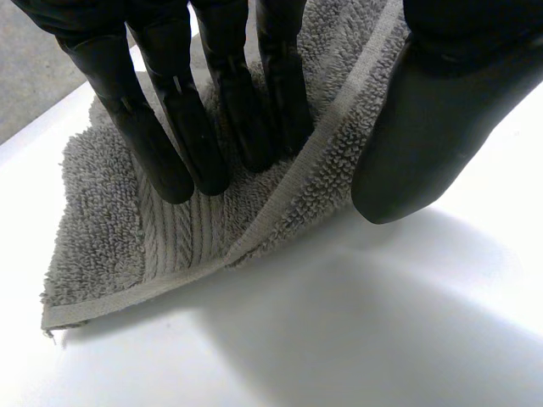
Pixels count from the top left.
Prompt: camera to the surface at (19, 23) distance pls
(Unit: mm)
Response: 520 mm

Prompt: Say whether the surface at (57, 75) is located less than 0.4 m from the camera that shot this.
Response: Nope

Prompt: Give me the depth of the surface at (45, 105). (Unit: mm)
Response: 575 mm

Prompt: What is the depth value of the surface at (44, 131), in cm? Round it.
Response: 48 cm

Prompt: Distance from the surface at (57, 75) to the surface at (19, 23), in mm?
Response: 84 mm

